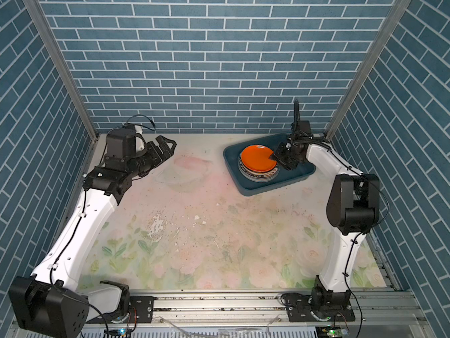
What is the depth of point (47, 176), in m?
0.910
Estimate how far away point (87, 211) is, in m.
0.475
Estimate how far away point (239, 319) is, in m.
0.742
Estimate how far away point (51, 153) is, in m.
0.941
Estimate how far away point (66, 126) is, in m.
1.052
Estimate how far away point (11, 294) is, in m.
0.386
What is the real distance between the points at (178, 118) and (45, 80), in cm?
56.5
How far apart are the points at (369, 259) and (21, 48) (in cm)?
136.3
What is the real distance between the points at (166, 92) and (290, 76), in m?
0.540
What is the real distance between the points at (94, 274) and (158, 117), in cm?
72.0
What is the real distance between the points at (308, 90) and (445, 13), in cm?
47.1
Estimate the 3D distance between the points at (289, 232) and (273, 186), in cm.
19.0
